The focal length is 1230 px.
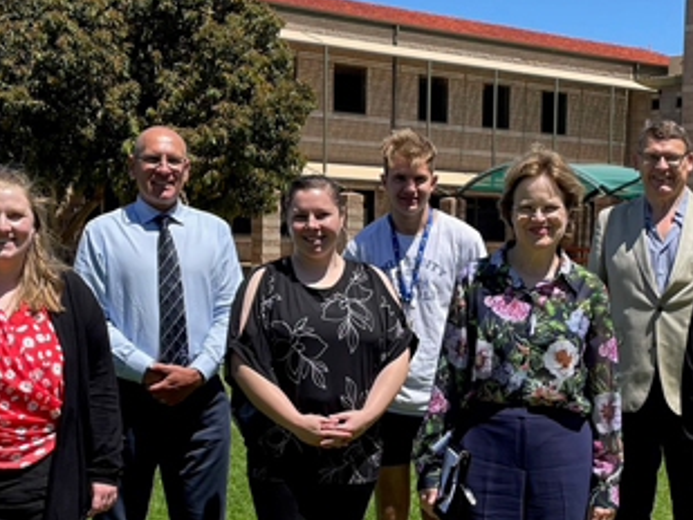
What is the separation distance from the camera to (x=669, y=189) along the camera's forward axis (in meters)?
5.11

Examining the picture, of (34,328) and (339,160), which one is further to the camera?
(339,160)

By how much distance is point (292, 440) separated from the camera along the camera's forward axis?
4.08 m

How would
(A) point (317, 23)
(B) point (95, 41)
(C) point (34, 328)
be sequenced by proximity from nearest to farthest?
(C) point (34, 328) → (B) point (95, 41) → (A) point (317, 23)

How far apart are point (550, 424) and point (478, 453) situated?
246 mm

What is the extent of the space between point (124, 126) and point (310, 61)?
1139cm

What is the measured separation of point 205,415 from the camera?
478cm

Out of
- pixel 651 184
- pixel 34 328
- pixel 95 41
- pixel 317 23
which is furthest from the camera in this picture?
pixel 317 23

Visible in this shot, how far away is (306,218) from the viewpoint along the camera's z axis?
13.6 feet

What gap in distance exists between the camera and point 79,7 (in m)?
28.0

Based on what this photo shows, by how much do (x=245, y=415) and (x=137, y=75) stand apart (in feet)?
83.4

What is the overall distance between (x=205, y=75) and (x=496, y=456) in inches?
1010

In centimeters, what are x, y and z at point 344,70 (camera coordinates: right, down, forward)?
(-3, -590, 3906)

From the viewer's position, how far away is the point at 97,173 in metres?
28.9

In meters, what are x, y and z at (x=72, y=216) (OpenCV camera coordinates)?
(-6.62, -1.03, 30.63)

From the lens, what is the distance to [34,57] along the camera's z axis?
90.4 feet

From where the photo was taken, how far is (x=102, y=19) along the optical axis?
91.8ft

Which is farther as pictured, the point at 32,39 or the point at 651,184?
the point at 32,39

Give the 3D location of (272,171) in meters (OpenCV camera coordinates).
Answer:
(-1.75, -2.11, 30.05)

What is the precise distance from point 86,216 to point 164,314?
1138 inches

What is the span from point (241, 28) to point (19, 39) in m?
4.94

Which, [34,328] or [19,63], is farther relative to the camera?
[19,63]

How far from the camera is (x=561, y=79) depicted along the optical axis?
41293mm
